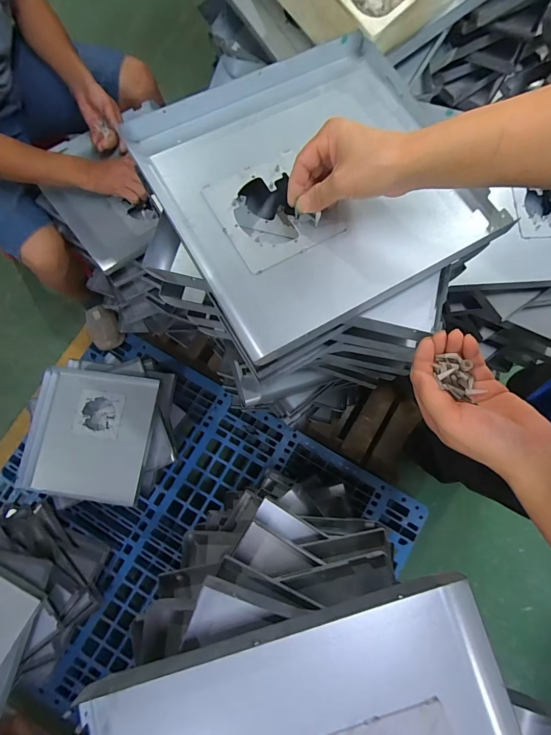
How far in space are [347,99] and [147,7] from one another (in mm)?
1635

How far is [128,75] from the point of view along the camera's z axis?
2.603ft

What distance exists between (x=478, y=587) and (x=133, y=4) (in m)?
2.534

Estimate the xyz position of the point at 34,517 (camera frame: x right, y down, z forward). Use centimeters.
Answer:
(-64.2, 40.7, 91.8)

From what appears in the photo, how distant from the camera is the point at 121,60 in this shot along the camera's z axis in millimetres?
780

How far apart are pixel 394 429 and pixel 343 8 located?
0.947 m

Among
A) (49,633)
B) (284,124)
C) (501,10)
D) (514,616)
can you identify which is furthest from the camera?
(514,616)

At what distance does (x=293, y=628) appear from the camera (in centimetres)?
28.2

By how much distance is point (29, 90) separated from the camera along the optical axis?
30.30 inches

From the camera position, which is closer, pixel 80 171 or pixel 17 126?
pixel 80 171

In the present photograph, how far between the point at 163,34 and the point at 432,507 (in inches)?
84.77

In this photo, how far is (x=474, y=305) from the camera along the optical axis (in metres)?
0.630

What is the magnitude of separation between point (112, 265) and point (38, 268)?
0.184 meters

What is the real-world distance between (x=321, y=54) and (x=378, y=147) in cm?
25.1

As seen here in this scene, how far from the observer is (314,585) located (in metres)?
0.429

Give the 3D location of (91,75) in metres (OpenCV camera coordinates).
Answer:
(-0.374, -0.591, 0.747)

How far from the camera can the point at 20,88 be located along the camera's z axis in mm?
760

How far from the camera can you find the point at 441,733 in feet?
0.896

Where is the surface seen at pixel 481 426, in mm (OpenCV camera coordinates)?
(171, 50, 273)

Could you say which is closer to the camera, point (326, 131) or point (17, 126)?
point (326, 131)

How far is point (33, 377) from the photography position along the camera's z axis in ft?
3.830

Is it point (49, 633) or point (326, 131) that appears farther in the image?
point (49, 633)

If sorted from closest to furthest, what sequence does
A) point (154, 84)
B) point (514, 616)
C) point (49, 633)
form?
point (49, 633) → point (154, 84) → point (514, 616)
